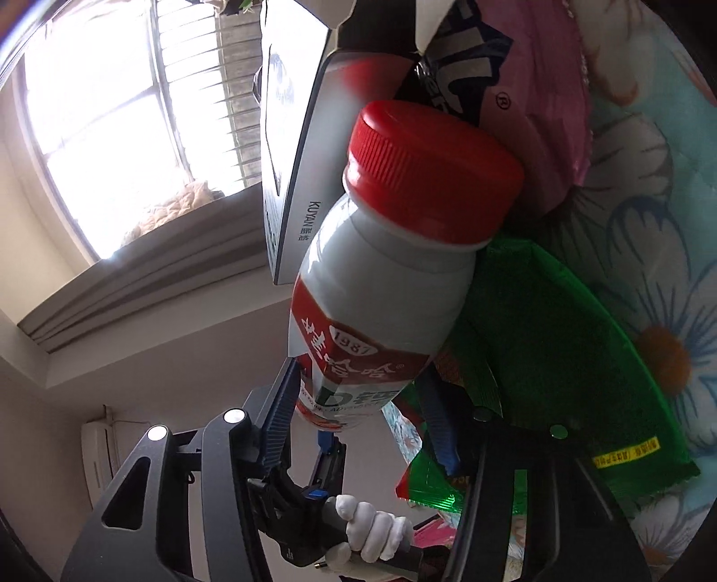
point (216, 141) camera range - 1.77 m
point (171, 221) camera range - 1.09 m
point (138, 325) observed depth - 1.21 m
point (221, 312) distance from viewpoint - 1.29 m
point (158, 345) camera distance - 1.16 m
